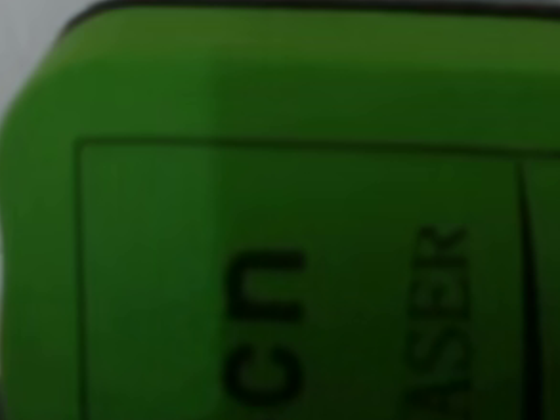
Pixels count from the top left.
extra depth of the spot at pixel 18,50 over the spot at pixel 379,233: 5 centimeters
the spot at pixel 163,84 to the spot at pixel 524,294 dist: 3 centimeters
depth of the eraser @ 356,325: 9 centimeters
